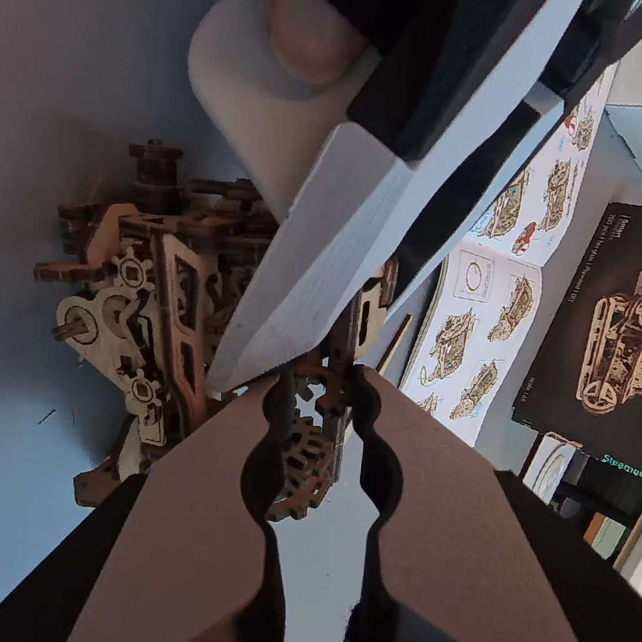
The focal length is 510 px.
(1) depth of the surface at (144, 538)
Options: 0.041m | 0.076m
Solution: 0.076m
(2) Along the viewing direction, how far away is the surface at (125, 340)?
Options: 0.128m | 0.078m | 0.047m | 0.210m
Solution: 0.128m
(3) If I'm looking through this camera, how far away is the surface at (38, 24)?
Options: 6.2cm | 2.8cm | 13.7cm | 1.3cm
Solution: 13.7cm
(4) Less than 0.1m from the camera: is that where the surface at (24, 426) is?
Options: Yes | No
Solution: No
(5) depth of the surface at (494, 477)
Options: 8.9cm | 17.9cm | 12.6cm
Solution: 8.9cm
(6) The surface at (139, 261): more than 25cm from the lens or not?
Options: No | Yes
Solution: No
